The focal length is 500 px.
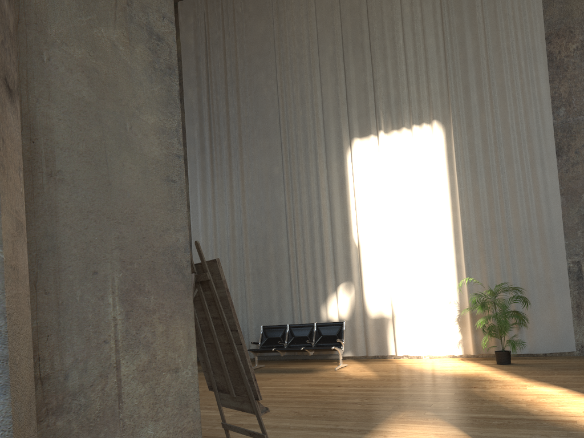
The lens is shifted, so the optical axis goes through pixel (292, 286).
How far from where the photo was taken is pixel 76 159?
223 centimetres

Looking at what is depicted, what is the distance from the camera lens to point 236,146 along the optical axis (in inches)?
448

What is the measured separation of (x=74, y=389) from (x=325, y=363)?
26.7 feet

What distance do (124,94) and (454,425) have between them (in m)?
3.84

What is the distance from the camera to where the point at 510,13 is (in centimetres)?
877

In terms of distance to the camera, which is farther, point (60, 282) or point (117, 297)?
point (117, 297)

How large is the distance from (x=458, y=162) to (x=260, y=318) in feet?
16.9

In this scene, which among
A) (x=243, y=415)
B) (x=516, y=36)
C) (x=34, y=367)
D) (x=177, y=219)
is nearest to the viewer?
(x=34, y=367)

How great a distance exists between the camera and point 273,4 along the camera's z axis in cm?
1086

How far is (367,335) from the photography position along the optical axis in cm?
987

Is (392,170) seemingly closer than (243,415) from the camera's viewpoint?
No

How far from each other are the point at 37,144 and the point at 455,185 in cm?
829

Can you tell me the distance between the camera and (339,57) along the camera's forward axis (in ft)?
33.5

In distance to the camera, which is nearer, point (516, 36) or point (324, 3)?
point (516, 36)

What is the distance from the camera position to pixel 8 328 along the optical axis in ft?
3.65

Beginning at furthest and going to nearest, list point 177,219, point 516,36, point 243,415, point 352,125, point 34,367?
point 352,125, point 516,36, point 243,415, point 177,219, point 34,367

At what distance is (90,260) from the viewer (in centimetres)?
226

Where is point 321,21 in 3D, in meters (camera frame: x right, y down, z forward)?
(0.61, -5.49, 10.37)

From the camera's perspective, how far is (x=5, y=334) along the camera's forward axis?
110cm

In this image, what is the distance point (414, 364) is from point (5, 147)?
841 cm

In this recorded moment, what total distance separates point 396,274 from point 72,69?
317 inches

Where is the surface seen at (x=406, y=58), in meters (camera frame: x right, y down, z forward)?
(2.18, -4.36, 9.56)

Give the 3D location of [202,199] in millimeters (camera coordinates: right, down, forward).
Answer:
(-2105, -2050, 11747)
